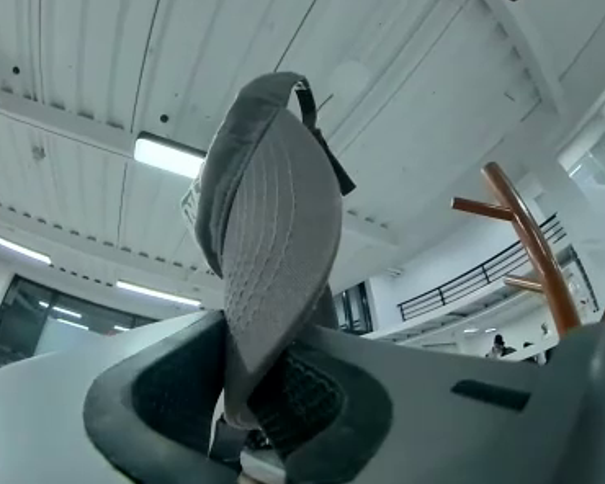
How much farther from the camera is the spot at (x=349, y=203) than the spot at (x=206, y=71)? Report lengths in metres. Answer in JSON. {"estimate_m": 1.20}
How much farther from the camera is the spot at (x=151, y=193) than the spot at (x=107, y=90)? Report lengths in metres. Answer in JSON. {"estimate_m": 0.85}
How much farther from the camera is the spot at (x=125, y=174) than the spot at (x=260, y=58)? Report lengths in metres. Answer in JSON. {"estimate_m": 0.53}
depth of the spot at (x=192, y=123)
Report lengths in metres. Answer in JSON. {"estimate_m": 1.37}
